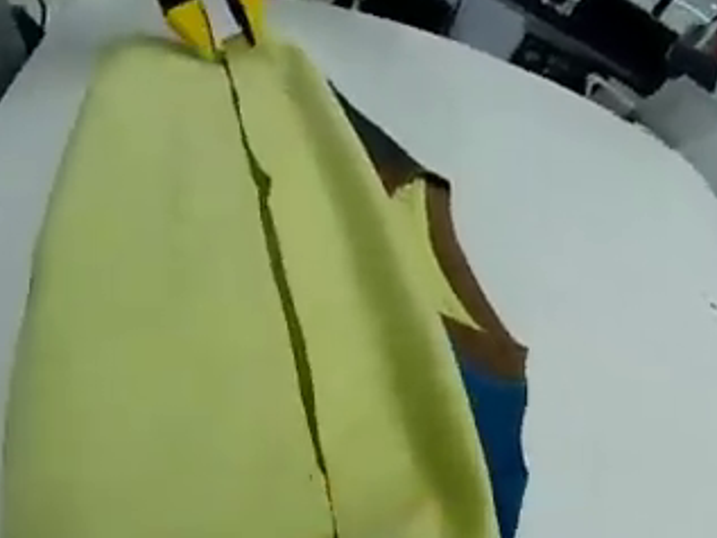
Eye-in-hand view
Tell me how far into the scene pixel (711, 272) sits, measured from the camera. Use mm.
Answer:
452
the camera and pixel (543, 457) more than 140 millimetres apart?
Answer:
Yes.
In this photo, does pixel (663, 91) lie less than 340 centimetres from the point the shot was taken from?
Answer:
Yes.
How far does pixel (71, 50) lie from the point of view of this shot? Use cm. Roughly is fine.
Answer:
28
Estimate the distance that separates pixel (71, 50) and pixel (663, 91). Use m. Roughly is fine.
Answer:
2.45
